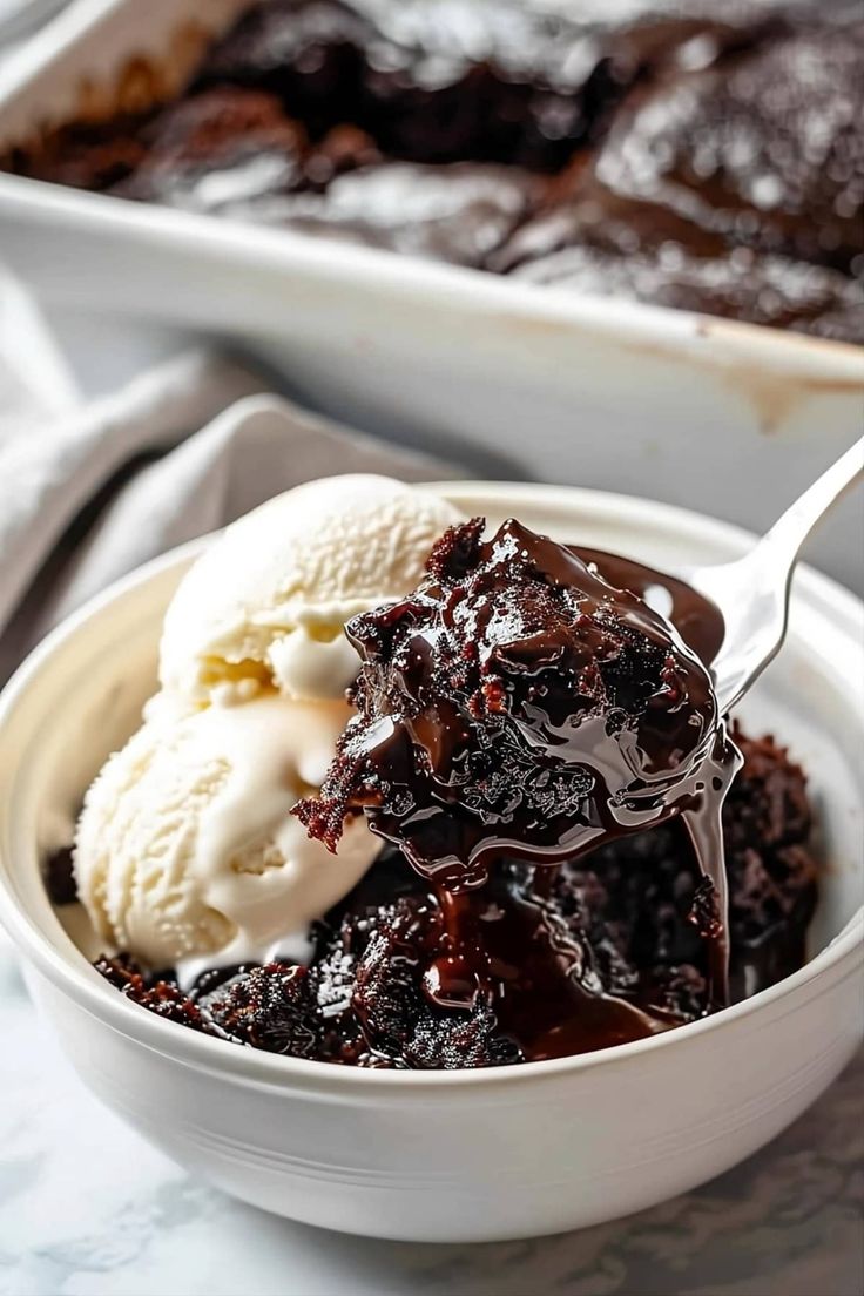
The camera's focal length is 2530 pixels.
Q1. From this vantage point, how far off is the second scoop of ice cream at (215, 834)? No need to be exact.
A1. 40 centimetres

Q2. From this vantage point, how far off is the scoop of vanilla ice cream at (297, 587)? No need to be exact.
A2. 41 centimetres

Q3. Does the second scoop of ice cream at (215, 834) fit in 3 centimetres of space side to side?
A3. No

